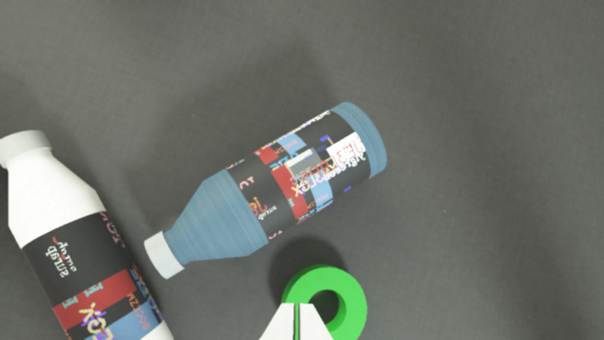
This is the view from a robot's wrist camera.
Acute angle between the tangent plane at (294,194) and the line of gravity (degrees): 71
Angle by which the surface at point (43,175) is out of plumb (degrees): 55
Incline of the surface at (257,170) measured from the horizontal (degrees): 33
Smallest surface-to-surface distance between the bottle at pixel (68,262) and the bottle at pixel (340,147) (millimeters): 15
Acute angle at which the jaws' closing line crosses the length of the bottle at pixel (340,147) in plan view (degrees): 32
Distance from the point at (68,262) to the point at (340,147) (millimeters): 184
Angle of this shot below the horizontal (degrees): 77
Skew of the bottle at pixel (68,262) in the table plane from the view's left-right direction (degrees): 61
